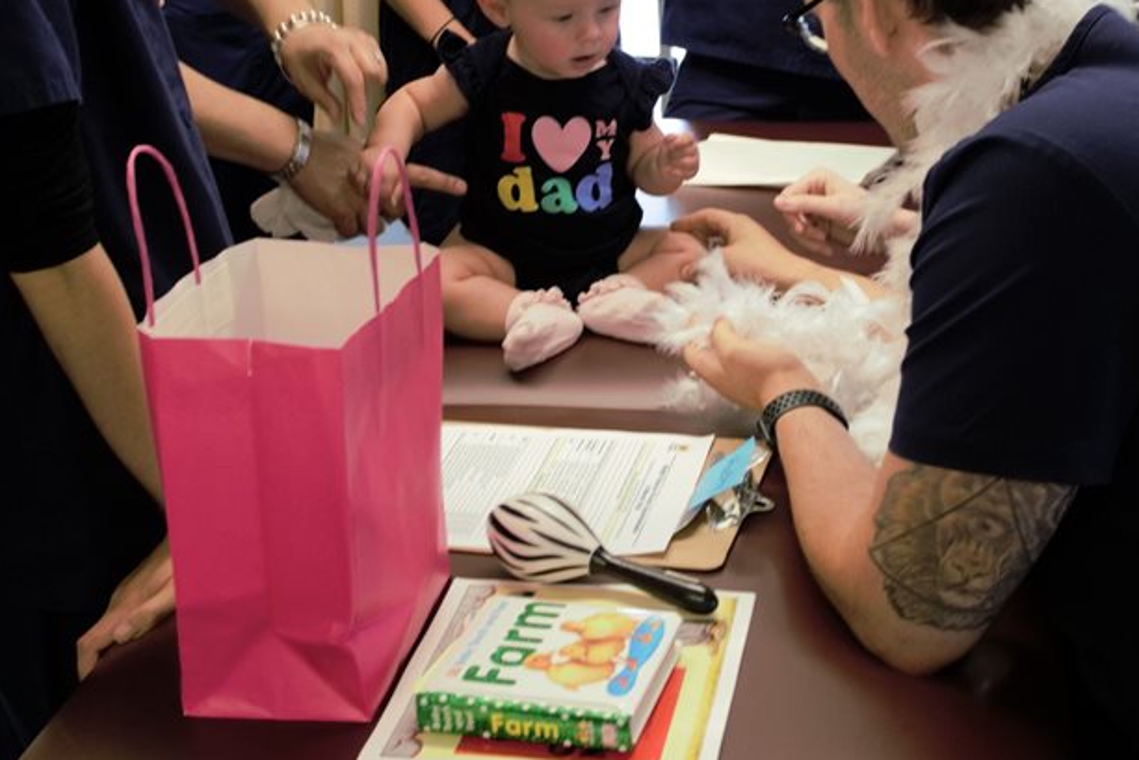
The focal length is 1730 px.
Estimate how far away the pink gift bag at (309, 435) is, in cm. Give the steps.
Endpoints: (288, 241), (302, 722)
Actual span ≈ 29.1 cm
Apparent span = sqrt((302 - 288)^2 + (722 - 241)^2) = 481 px
Depth = focal length * actual span / apparent span = 1730 * 29.1 / 481 = 104.7 cm
